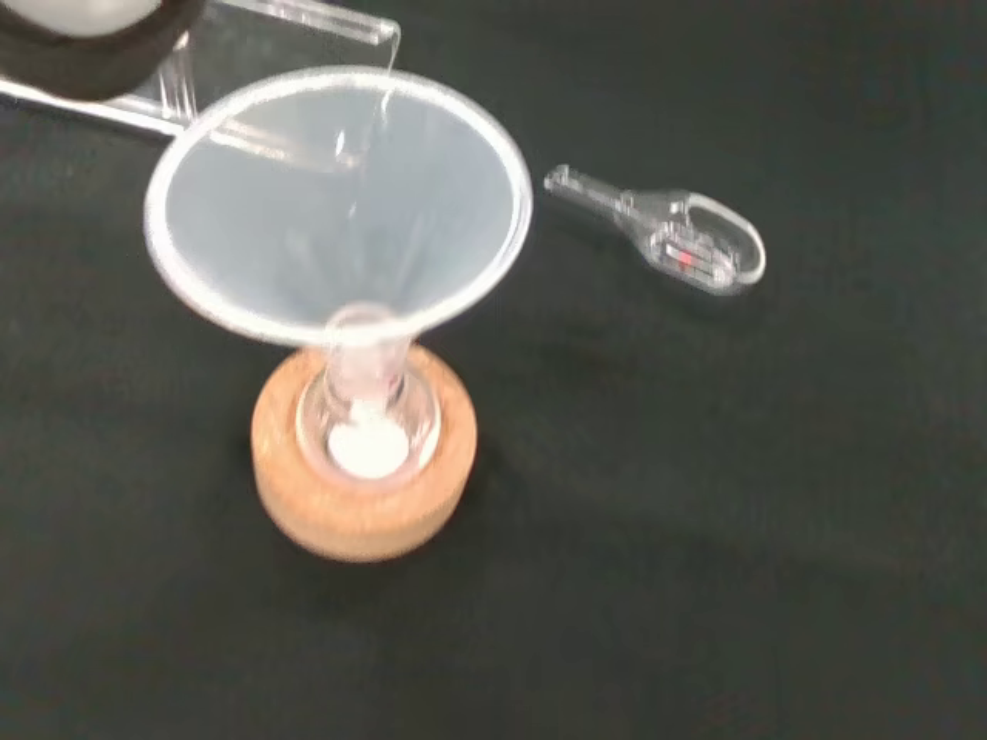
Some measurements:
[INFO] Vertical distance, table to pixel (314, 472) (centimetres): 2.9
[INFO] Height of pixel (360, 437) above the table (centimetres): 4.0
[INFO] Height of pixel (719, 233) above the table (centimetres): 1.5
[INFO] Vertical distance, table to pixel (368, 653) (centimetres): 0.0
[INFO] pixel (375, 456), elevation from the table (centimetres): 3.4
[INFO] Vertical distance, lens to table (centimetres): 33.1
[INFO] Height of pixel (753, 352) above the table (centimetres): 0.0
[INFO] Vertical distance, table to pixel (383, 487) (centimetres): 3.0
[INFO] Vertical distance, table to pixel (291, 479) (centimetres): 2.9
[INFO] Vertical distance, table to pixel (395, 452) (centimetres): 3.5
